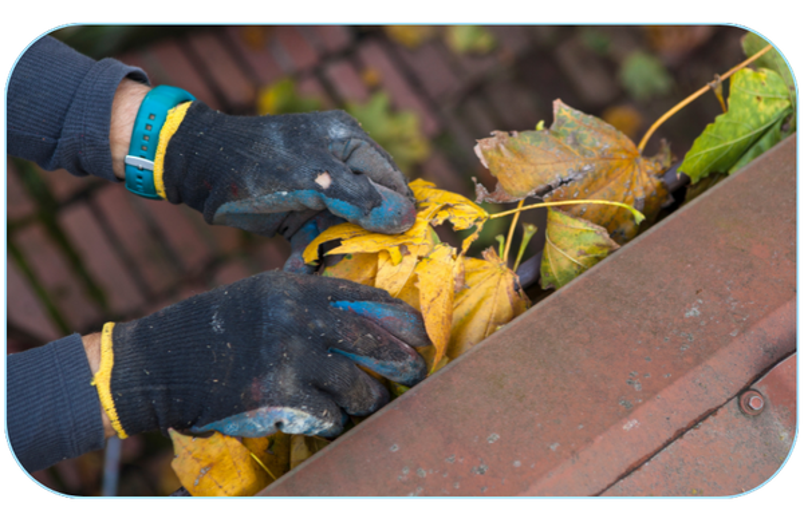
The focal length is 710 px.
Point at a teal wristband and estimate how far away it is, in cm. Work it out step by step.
Pixel: (150, 138)
Edges: (134, 193), (165, 86)
Size in the image = sqrt((165 - 134)^2 + (193 - 86)^2) = 111 px
Real size ≈ 7.7 cm
Depth = focal length * real size / size in the image = 710 * 7.7 / 111 = 49.3 cm
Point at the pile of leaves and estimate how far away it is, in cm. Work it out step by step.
Pixel: (488, 281)
Edges: (177, 458), (783, 62)
Size in the image = sqrt((783 - 177)^2 + (458 - 62)^2) = 724 px
Real size ≈ 45.1 cm
Depth = focal length * real size / size in the image = 710 * 45.1 / 724 = 44.2 cm
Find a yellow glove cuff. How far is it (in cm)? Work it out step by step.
Pixel: (106, 380)
Edges: (103, 325), (121, 438)
Size in the image = sqrt((121 - 103)^2 + (438 - 325)^2) = 114 px
Real size ≈ 6.7 cm
Depth = focal length * real size / size in the image = 710 * 6.7 / 114 = 41.7 cm
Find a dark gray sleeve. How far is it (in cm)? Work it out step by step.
Pixel: (63, 107)
Edges: (58, 40), (70, 171)
Size in the image = sqrt((70 - 58)^2 + (171 - 40)^2) = 132 px
Real size ≈ 8.9 cm
Depth = focal length * real size / size in the image = 710 * 8.9 / 132 = 47.9 cm
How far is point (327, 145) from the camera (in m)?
0.457
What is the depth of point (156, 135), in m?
0.490
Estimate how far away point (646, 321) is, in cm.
41.1
